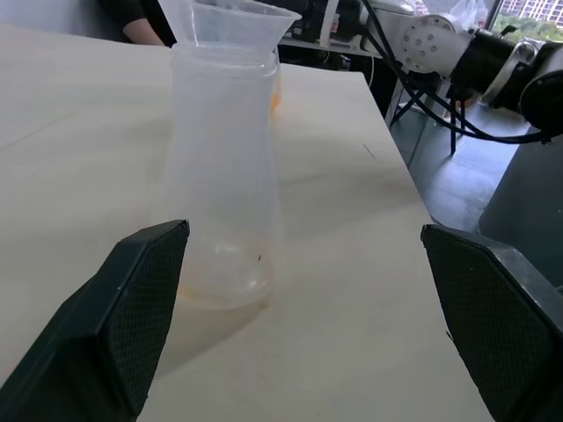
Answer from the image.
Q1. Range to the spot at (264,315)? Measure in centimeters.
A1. The spot at (264,315) sits about 20.2 cm away.

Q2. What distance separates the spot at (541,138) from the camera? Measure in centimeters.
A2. 32.7 cm from the camera.

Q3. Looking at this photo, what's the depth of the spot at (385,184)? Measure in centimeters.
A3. That's 35.9 cm.

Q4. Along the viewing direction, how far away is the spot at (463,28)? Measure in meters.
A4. 0.324 m or so.

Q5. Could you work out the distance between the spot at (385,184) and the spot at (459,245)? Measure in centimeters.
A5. The distance is about 28.7 cm.

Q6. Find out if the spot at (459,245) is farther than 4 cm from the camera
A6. yes

